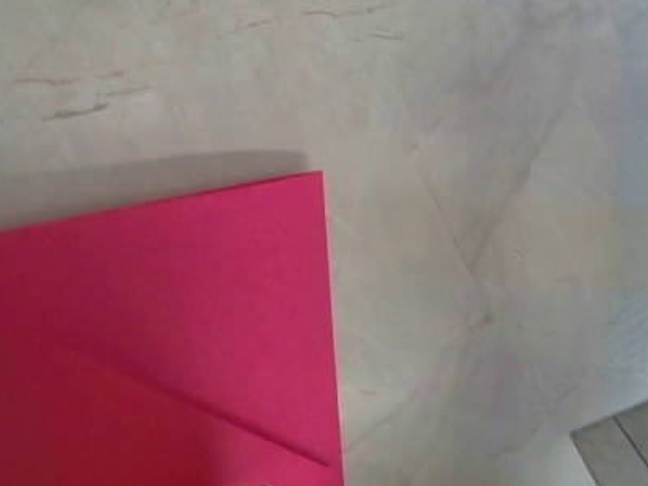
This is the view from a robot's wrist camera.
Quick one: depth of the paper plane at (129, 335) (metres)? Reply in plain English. Along the camera's viewing axis, the paper plane at (129, 335) is 0.092 m out.
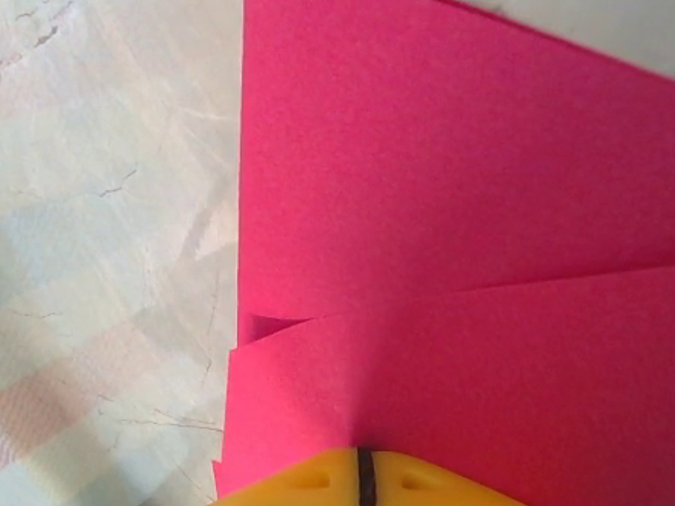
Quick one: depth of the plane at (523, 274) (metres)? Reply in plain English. Along the camera's viewing axis, the plane at (523, 274) is 0.059 m out.
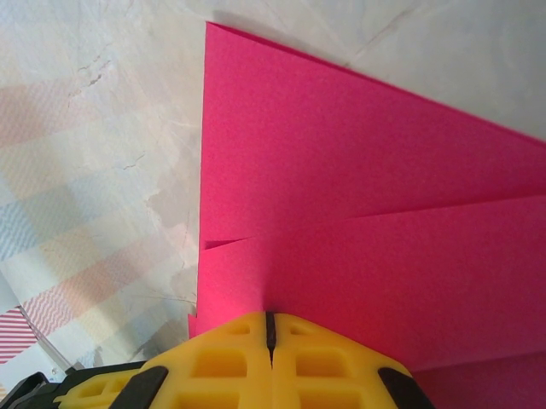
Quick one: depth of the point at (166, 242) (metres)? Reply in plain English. Along the camera's viewing axis, the point at (166, 242) is 0.115 m out.
